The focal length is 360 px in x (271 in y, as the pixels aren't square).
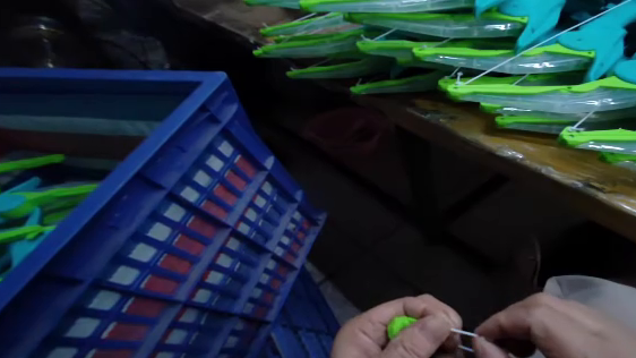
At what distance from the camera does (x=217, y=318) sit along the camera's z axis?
516 millimetres

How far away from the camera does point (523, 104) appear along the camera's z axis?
0.308 meters

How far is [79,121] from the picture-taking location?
2.084 feet

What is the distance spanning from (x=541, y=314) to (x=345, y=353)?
0.120m

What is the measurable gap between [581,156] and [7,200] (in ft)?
2.779

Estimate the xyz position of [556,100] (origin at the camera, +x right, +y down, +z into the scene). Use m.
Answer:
(0.220, -0.096, 0.294)

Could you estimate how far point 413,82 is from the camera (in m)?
0.504

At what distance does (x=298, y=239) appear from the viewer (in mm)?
697

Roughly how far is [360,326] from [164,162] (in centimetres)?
29.2

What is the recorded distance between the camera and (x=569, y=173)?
1.119 feet

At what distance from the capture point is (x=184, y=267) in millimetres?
471

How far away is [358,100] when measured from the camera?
1.881ft

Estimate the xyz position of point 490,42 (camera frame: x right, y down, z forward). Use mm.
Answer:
(203, -210, 393)

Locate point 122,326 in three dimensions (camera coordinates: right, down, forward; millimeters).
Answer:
(-184, 194, 404)

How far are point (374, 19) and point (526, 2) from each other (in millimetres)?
169

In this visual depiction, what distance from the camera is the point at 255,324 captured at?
62.0 cm
